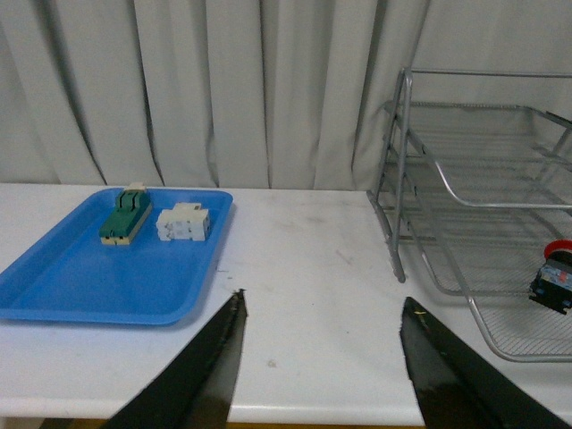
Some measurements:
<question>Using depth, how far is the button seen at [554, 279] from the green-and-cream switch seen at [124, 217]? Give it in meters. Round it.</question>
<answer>Looks like 0.58 meters.</answer>
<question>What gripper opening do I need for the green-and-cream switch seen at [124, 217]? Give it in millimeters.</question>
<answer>53 millimeters, roughly.</answer>
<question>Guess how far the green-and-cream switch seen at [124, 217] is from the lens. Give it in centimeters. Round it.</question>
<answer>The camera is 58 centimeters from the green-and-cream switch seen at [124, 217].</answer>
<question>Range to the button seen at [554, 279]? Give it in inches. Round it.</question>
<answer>The depth is 13 inches.</answer>
